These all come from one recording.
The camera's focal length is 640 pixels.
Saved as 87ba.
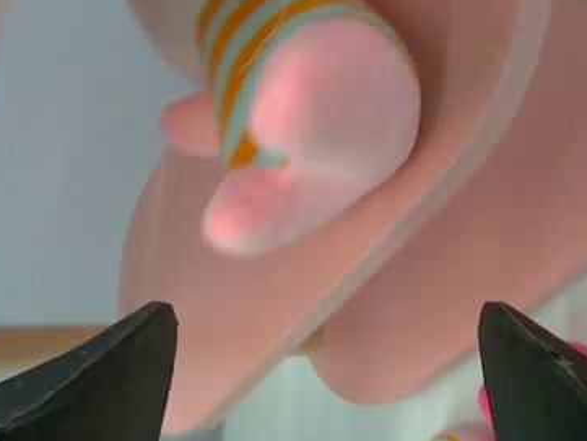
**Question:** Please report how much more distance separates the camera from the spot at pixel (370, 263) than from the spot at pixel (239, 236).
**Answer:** about 3.8cm

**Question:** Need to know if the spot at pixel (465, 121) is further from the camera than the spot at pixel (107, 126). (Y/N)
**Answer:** N

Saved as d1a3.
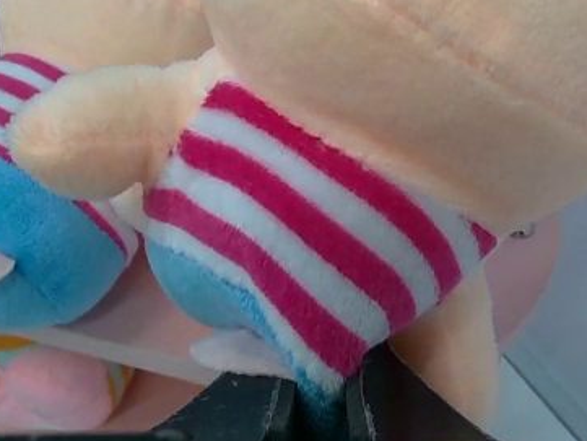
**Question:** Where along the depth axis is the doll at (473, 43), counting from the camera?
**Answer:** about 8.1cm

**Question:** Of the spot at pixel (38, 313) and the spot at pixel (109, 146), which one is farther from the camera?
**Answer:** the spot at pixel (38, 313)

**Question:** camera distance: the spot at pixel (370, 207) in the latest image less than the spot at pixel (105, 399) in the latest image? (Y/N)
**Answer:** Y

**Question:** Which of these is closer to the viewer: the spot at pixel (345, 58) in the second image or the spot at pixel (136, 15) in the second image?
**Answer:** the spot at pixel (345, 58) in the second image

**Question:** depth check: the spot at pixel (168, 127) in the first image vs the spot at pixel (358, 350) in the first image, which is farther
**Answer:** the spot at pixel (358, 350) in the first image

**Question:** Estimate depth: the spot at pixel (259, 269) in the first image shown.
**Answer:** about 32.2cm

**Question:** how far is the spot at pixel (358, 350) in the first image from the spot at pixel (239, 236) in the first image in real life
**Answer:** about 30.5cm

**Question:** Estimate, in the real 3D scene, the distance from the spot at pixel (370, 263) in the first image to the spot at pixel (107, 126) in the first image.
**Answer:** about 49.5cm

